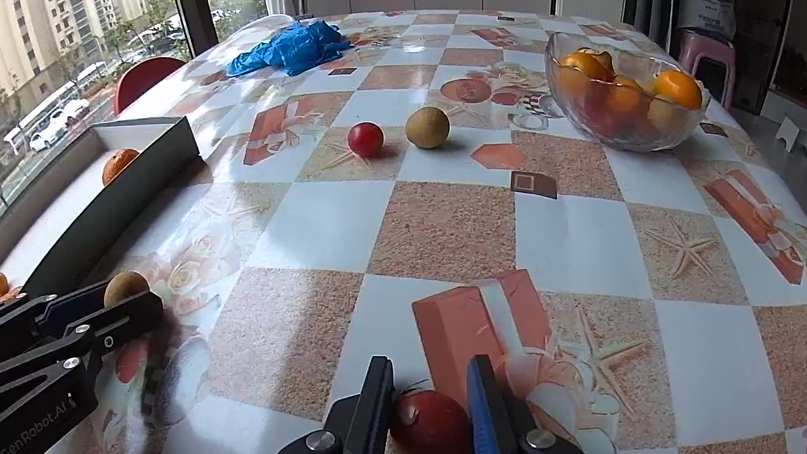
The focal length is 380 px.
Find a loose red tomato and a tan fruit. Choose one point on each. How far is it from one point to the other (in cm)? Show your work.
Loose red tomato: pixel (365, 139), depth ~ 21.1 cm
Tan fruit: pixel (428, 127), depth ~ 20.8 cm
Gap across the image ~ 3.8 cm
Depth gap = 21.1 - 20.8 = 0.3 cm
Distance = sqrt(gap across the image**2 + depth gap**2) = sqrt(3.8**2 + 0.3**2) = 3.8 cm
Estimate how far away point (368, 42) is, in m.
0.405
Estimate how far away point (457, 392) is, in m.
0.126
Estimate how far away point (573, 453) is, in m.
0.070
